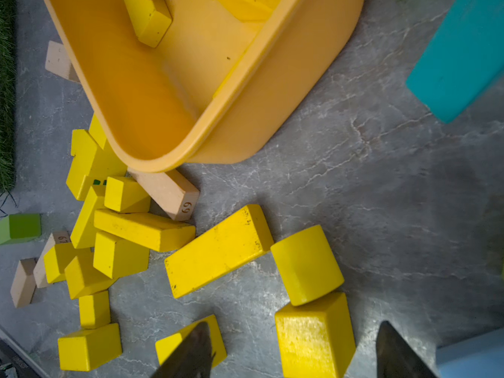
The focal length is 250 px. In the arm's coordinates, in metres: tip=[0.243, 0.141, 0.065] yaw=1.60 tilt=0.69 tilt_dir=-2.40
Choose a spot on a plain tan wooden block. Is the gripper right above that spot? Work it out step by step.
Plain tan wooden block: at (172, 192)
Spot straight below the gripper: (318, 312)
Gap right in the picture: about -0.123 m
Gap up in the picture: about 0.056 m
Picture right, in the arm's axes = (cos(yaw), sin(yaw)) = (cos(1.60), sin(1.60)) = (-0.029, 1.000)
Picture up, in the arm's axes = (-sin(yaw), cos(yaw)) = (-1.000, -0.029)
Move = gap right * picture right + gap up * picture up = -0.123 * (-0.029, 1.000) + 0.056 * (-1.000, -0.029) = (-0.052, -0.125) m
Goal = tip + move = (0.243, 0.141) + (-0.052, -0.125) = (0.191, 0.016) m
Distance to move = sqrt((-0.052)^2 + (-0.125)^2) = 0.135 m
Lined up (within 0.02 m)? 0.135 >= 0.02, so no
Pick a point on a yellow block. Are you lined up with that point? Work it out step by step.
Yellow block: at (237, 242)
Spot straight below the gripper: (318, 312)
Gap right in the picture: about -0.060 m
Gap up in the picture: about 0.025 m
Picture right, in the arm's axes = (cos(yaw), sin(yaw)) = (cos(1.60), sin(1.60)) = (-0.029, 1.000)
Picture up, in the arm's axes = (-sin(yaw), cos(yaw)) = (-1.000, -0.029)
Move = gap right * picture right + gap up * picture up = -0.060 * (-0.029, 1.000) + 0.025 * (-1.000, -0.029) = (-0.023, -0.061) m
Goal = tip + move = (0.243, 0.141) + (-0.023, -0.061) = (0.220, 0.080) m
Distance to move = sqrt((-0.023)^2 + (-0.061)^2) = 0.065 m
Lined up (within 0.02 m)? 0.065 >= 0.02, so no
